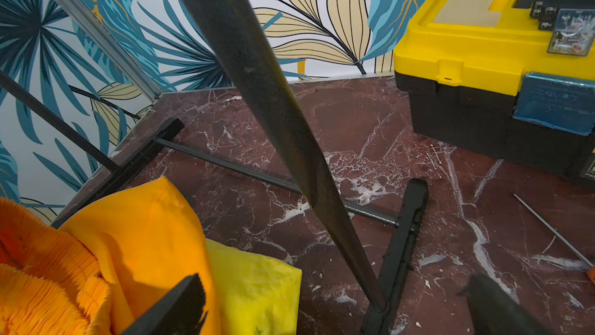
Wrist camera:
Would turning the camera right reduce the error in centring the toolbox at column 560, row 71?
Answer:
yes
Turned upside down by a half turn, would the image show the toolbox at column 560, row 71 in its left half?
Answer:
yes
